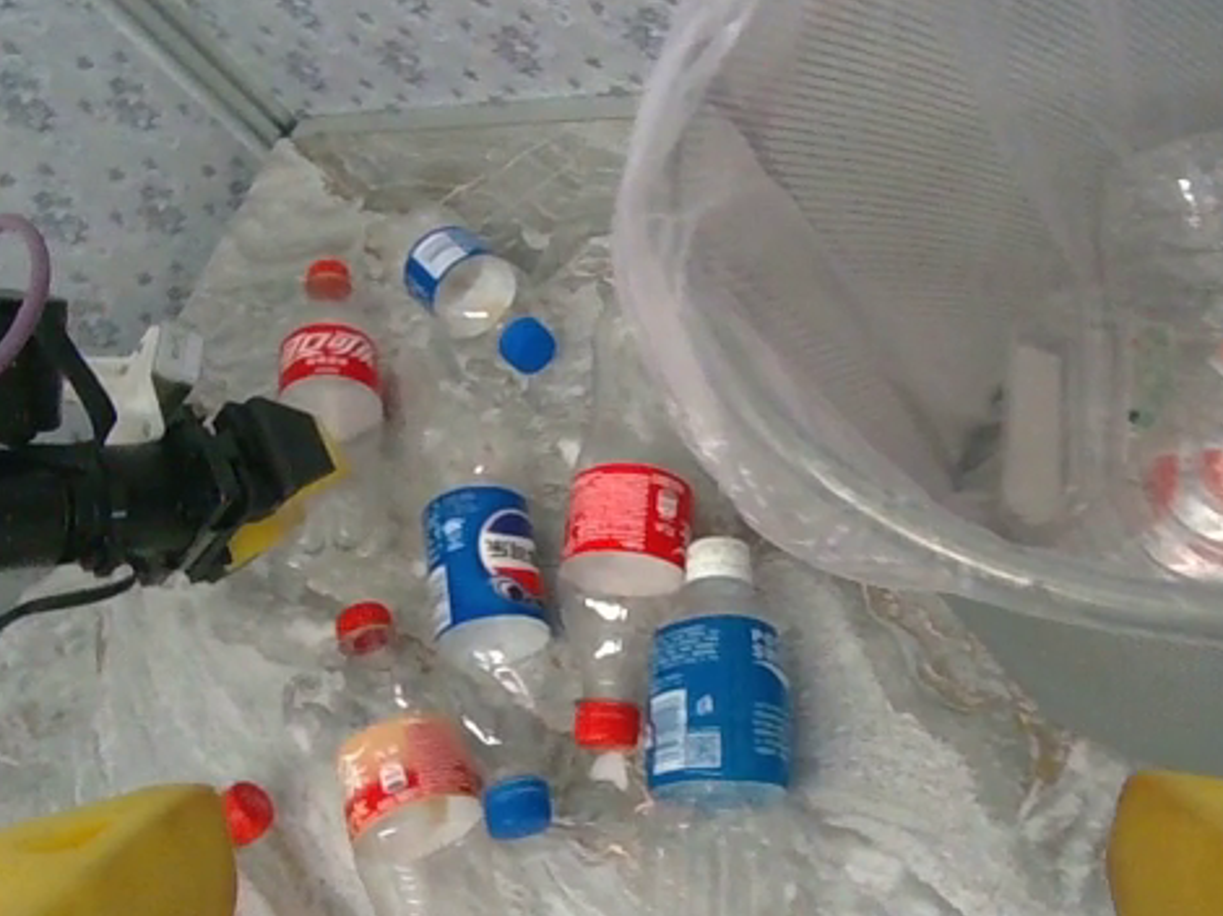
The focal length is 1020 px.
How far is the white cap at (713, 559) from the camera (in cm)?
47.1
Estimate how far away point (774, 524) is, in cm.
19.1
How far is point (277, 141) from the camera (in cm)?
92.6
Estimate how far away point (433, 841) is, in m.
0.494
